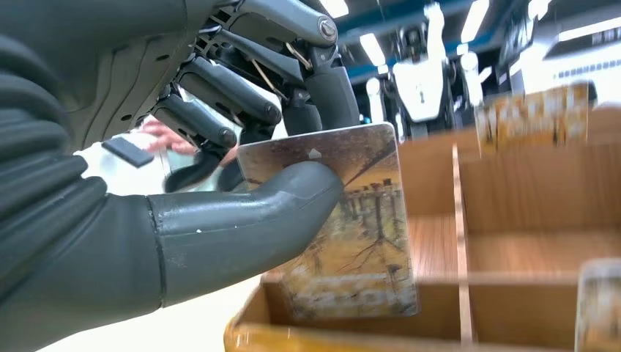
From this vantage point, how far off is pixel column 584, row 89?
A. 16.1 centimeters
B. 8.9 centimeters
A
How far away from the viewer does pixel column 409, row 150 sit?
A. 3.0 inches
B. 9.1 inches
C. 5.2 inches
B
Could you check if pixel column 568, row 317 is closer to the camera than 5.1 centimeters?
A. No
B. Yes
A
